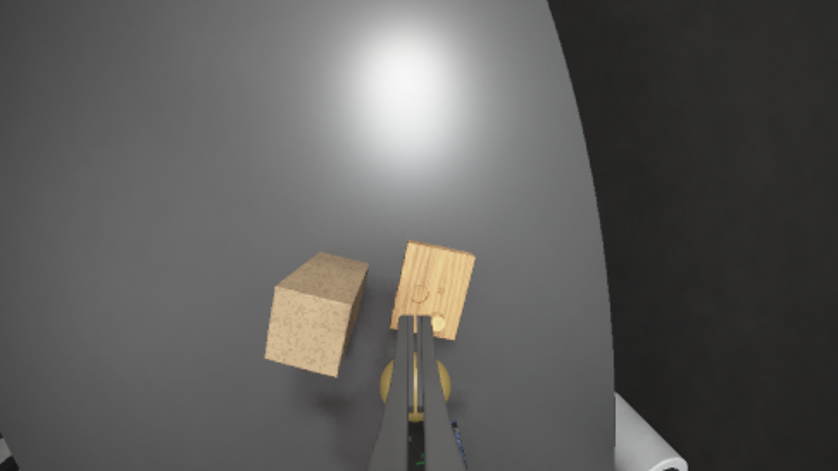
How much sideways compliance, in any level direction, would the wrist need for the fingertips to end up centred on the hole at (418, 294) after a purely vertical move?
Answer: 4.8 centimetres.
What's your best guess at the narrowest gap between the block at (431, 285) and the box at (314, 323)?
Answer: 3.0 centimetres.
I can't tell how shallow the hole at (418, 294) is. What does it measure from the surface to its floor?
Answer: 0.6 centimetres.
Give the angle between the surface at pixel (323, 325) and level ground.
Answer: 0 degrees.
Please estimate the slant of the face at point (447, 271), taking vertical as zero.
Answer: 90 degrees.
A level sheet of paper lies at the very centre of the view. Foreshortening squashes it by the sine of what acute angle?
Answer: 83 degrees.
